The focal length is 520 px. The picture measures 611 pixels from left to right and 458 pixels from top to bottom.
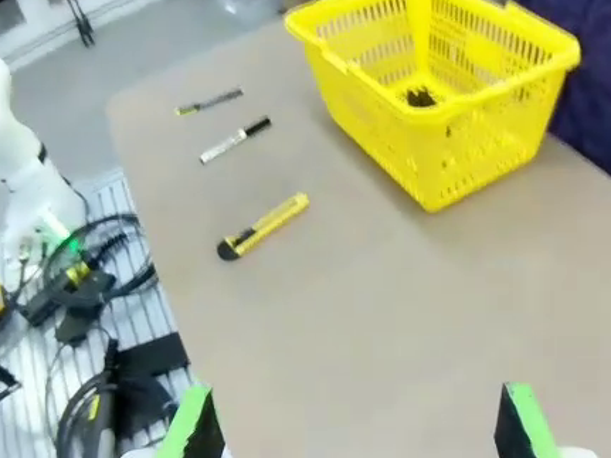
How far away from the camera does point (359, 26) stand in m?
0.729

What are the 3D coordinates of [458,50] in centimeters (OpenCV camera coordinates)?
(22.6, -26.9, 72.0)

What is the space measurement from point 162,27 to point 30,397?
2990mm

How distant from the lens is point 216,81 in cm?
102.4

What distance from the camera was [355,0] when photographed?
699 millimetres

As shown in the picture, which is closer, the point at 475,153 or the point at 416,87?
the point at 475,153

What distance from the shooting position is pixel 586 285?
507 mm

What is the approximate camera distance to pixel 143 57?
9.607ft

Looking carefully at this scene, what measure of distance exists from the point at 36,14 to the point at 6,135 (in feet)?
11.090

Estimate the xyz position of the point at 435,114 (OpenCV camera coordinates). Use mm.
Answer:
(129, -115, 497)

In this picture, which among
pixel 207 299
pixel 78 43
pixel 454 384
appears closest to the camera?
pixel 454 384

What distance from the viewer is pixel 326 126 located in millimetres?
813

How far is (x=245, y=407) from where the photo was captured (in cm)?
55.1

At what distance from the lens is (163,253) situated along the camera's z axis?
748 millimetres

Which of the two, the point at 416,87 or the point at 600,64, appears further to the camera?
the point at 416,87

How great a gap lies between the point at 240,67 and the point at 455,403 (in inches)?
31.53

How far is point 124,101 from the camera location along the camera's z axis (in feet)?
3.576

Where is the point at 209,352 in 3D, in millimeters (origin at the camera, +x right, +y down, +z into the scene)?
(-119, 150, 613)

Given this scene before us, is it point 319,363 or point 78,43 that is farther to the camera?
point 78,43

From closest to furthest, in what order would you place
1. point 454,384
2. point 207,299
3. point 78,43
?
point 454,384 < point 207,299 < point 78,43

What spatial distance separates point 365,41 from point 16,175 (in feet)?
2.009

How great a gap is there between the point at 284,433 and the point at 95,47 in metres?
3.495

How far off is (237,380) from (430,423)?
22.6 centimetres
